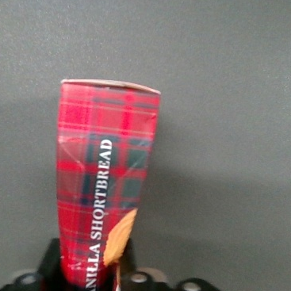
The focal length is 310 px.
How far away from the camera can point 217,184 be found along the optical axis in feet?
0.782

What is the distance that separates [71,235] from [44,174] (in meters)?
0.111

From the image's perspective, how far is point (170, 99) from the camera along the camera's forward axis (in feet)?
0.745

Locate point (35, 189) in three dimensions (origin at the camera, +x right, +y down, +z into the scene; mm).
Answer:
(-82, 33, 221)

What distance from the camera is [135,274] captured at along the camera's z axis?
11.6 centimetres

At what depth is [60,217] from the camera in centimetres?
12.1

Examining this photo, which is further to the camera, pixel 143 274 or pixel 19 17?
pixel 19 17

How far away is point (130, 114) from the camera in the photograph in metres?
0.112

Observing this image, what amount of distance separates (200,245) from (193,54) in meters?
0.143

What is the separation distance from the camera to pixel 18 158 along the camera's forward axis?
21.7cm

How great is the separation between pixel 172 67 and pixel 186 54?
0.014 m

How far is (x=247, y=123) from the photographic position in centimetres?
23.6

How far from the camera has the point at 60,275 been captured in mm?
137

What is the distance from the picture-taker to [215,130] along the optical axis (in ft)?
0.767

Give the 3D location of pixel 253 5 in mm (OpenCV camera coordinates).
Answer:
(75, -98, 228)

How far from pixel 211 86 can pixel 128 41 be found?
0.068 meters

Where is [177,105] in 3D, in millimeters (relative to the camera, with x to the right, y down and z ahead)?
(22, -29, 228)

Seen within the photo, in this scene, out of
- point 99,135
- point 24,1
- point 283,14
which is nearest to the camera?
point 99,135

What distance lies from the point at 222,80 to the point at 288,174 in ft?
0.287

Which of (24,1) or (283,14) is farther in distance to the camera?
(283,14)

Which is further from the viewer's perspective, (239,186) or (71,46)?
(239,186)

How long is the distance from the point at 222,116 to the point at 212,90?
21 millimetres

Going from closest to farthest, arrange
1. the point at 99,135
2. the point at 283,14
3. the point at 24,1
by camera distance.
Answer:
the point at 99,135
the point at 24,1
the point at 283,14
